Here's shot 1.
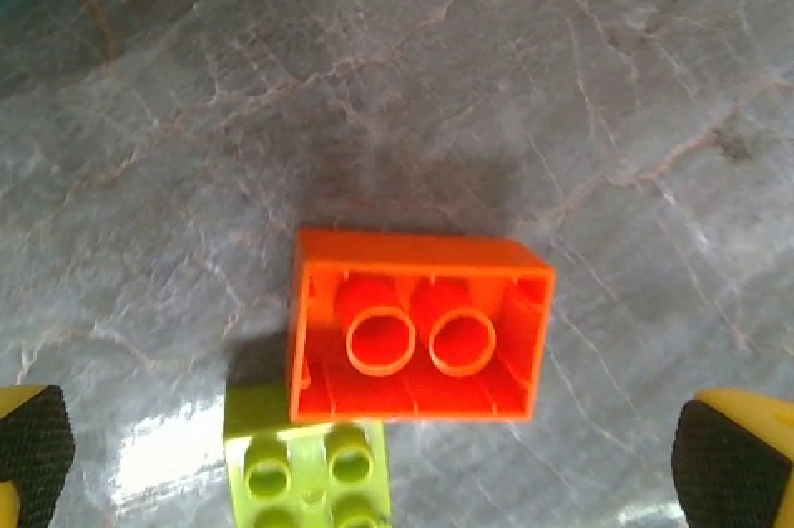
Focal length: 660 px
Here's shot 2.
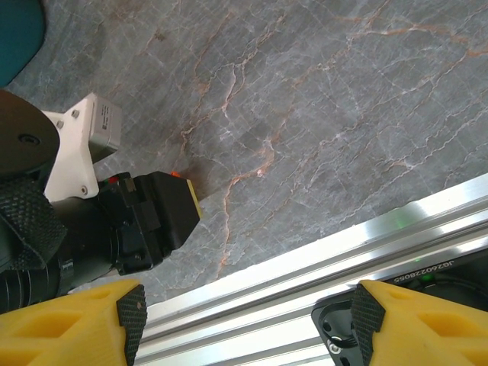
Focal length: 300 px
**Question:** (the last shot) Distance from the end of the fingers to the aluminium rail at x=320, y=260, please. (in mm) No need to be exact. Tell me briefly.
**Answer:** The gap between the jaw tips and the aluminium rail at x=320, y=260 is about 180 mm.

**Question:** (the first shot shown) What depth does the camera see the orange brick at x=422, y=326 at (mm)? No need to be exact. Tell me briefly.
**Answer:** The orange brick at x=422, y=326 appears at a camera distance of 126 mm.

